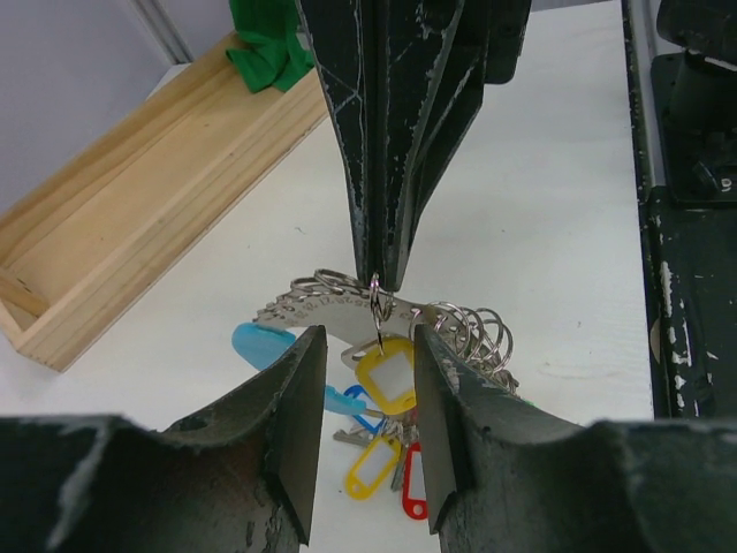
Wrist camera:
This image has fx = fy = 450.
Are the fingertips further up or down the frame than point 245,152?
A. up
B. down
B

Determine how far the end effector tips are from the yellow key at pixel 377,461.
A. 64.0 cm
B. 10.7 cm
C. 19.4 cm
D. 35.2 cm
C

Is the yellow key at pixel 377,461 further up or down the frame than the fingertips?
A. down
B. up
A

